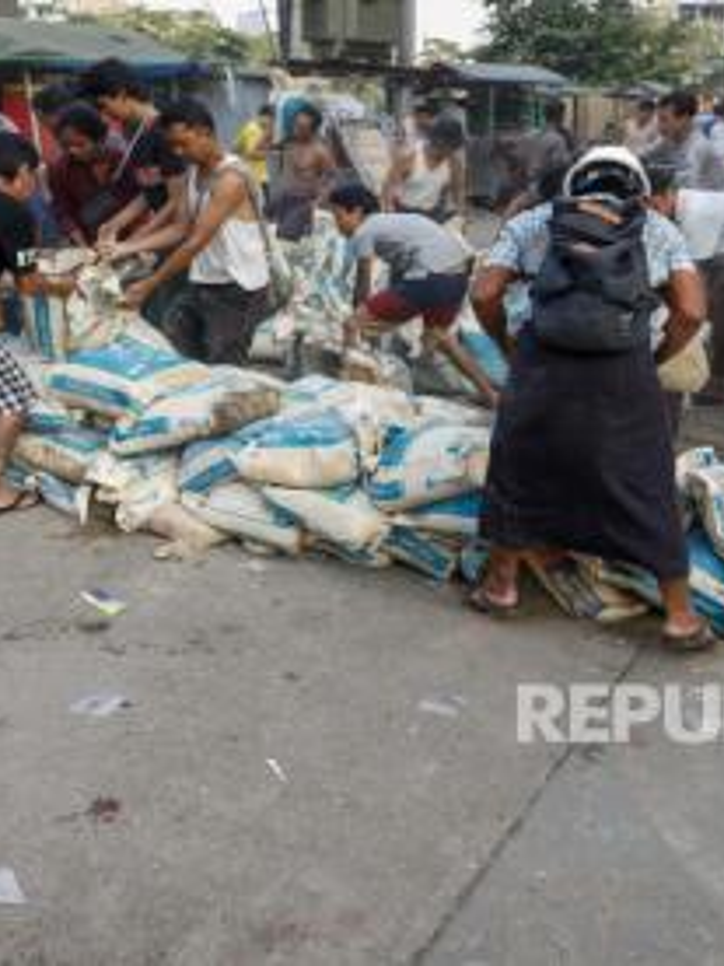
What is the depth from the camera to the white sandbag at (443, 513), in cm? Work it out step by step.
Opposite edges: (395, 516), (480, 516)
Physical size across the view ≈ 27.4 cm
Size in the image = 480 - 395 = 85 px
Focal length ≈ 1080 px
Distance = focal length × physical size / size in the image = 1080 × 27.4 / 85 = 348.1 cm
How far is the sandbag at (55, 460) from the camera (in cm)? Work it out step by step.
Opposite edges: (20, 435), (95, 460)
Physical size across the view ≈ 29.8 cm
Size in the image = √((95 - 20)² + (460 - 435)²) = 79 px
Distance = focal length × physical size / size in the image = 1080 × 29.8 / 79 = 407.4 cm
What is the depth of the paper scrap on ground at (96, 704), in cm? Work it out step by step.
Opposite edges: (71, 706), (129, 706)
Physical size across the view ≈ 15.1 cm
Size in the image = 129 - 71 = 58 px
Distance = focal length × physical size / size in the image = 1080 × 15.1 / 58 = 281.2 cm
